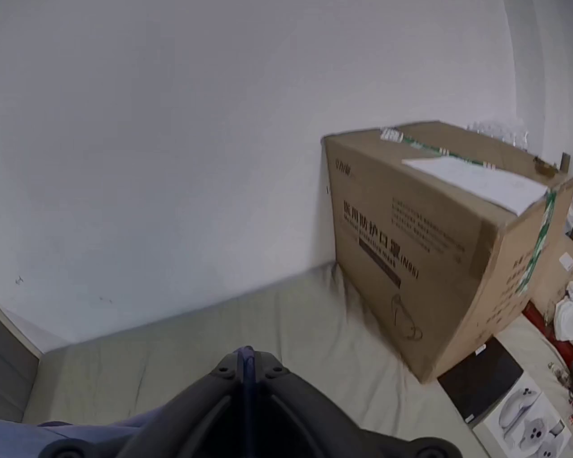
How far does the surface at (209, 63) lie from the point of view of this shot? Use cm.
58.3
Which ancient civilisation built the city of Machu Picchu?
Machu Picchu was built by the Inca civilisation.
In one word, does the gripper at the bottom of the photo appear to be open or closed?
Closed
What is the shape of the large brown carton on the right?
A rectangular box
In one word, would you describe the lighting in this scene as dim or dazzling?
Dim
